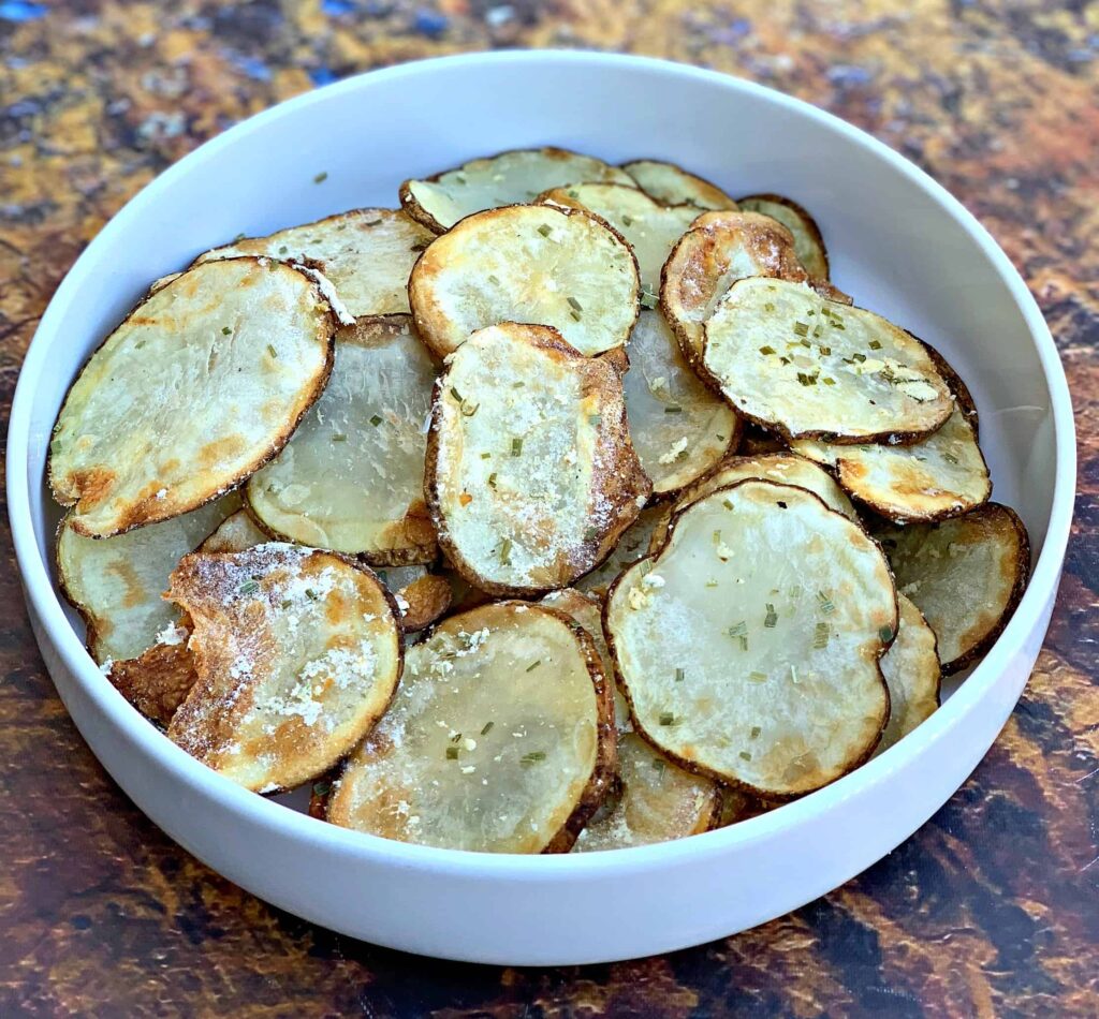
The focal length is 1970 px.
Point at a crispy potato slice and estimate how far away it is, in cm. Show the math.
Position in the image: (759, 639)
Opposite edges: (741, 483), (776, 797)
Size in pixels = √((776 − 741)² + (797 − 483)²) = 316 px
Real size ≈ 5.5 cm
Distance from the camera = focal length × real size / size in pixels = 1970 × 5.5 / 316 = 34.3 cm
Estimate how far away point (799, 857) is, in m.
0.325
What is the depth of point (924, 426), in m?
0.379
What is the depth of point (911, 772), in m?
0.329
